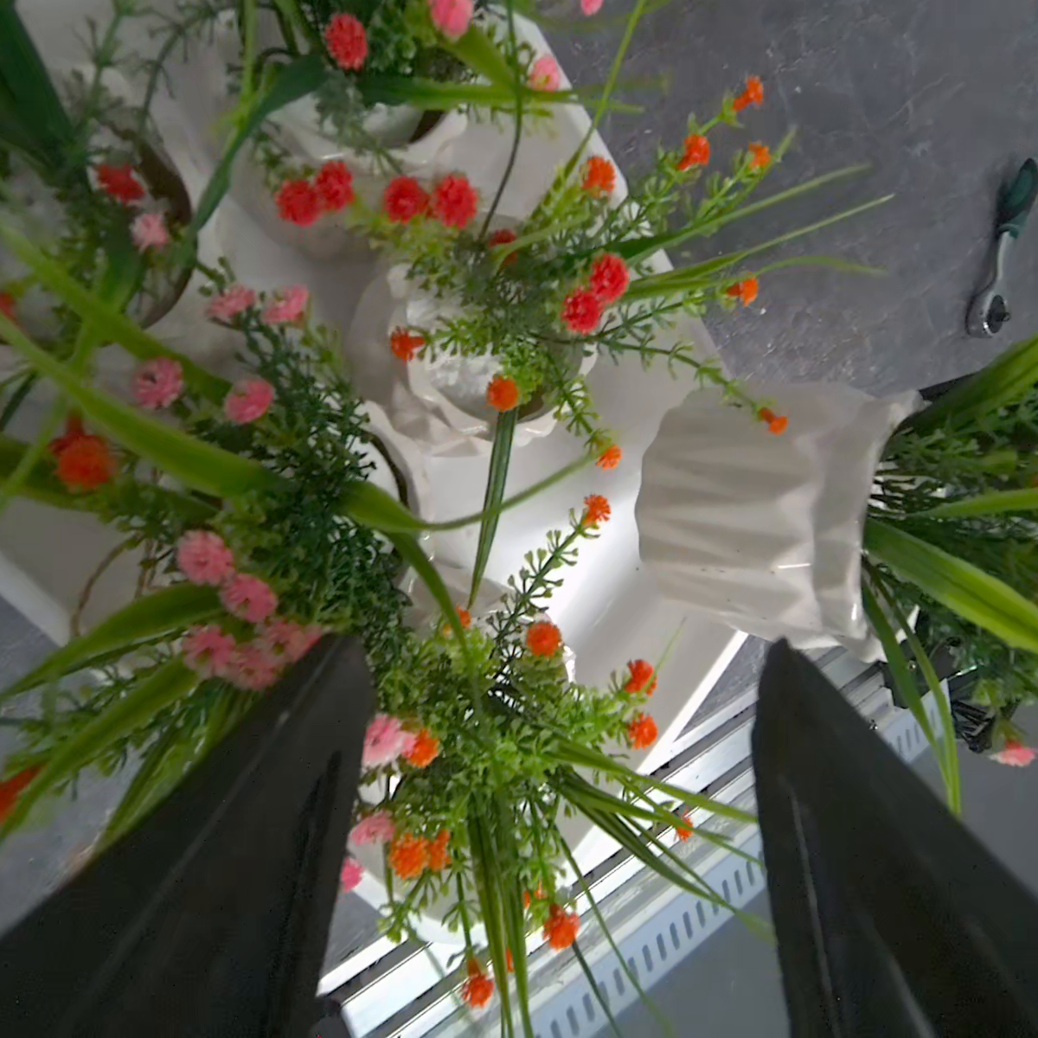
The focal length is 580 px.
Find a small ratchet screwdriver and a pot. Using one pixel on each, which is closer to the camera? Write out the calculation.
Small ratchet screwdriver: pixel (990, 311), depth: about 55.4 cm
Pot: pixel (753, 502), depth: about 19.7 cm
Compare the depths: 19.7 < 55.4
Closer to the camera: pot
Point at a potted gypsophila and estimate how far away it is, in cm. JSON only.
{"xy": [1019, 560], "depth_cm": 17.3}
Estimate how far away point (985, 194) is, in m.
0.54
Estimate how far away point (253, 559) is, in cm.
14.2
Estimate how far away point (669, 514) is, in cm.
22.4
